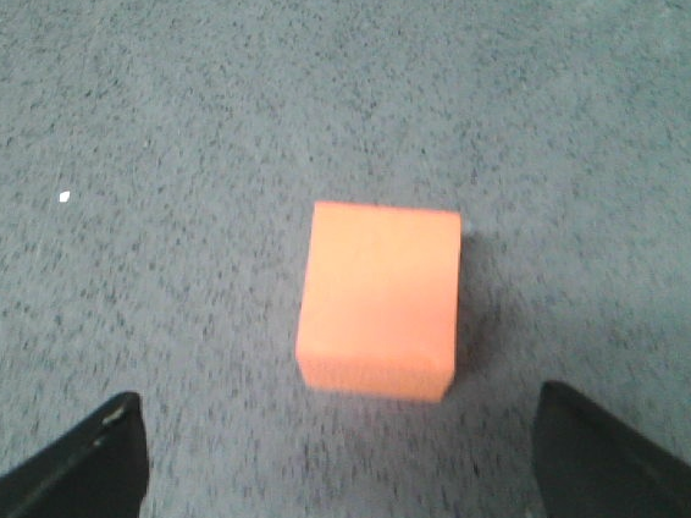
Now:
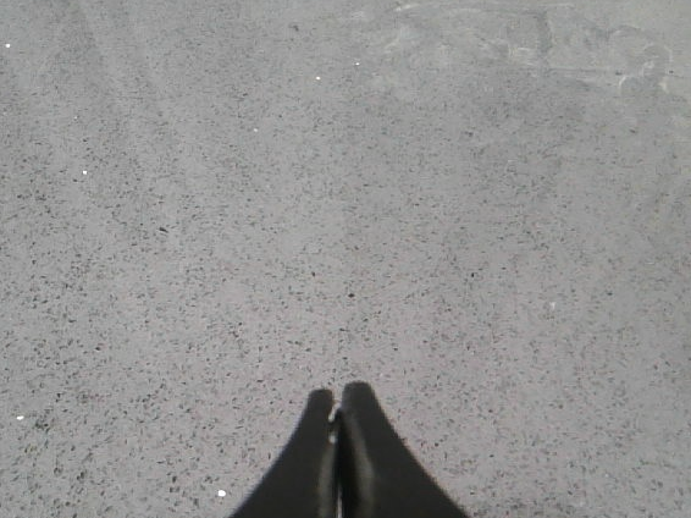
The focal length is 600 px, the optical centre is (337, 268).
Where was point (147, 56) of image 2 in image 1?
[232, 27]
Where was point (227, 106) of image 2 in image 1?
[347, 131]
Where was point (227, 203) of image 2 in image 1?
hidden
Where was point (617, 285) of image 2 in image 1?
out of view
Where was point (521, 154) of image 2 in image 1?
out of view
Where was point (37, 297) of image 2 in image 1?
hidden
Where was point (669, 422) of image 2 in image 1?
out of view
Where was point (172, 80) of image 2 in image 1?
[269, 75]
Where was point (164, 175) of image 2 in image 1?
[266, 262]
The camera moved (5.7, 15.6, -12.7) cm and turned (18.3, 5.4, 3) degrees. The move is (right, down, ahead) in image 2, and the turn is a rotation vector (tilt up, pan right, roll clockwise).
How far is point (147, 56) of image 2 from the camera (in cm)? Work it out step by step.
In image 1: (232, 27)
Lens distortion: small
Without the rotation = (232, 27) rotated by (-18.3, -5.4, -3) degrees = (175, 235)
Shift in y = 235 - 56 = 179 px
Pixels from centre = 235 - 268 = -33 px
Depth = (focal length * move down - pixels from centre * move ahead) / shift = (600 * 15.6 - (-33) * (-12.7)) / 179 = (9360 - 419.1) / 179 = 8940.9 / 179 = 49.9 cm
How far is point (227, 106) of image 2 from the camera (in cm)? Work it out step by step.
In image 1: (347, 131)
Lens distortion: small
Without the rotation = (347, 131) rotated by (-18.3, -5.4, -3) degrees = (288, 326)
Shift in y = 326 - 106 = 220 px
Pixels from centre = 326 - 268 = 58 px
Depth = (focal length * move down - pixels from centre * move ahead) / shift = (600 * 15.6 - 58 * (-12.7)) / 220 = (9360 - (-736.6)) / 220 = 10096.6 / 220 = 45.9 cm
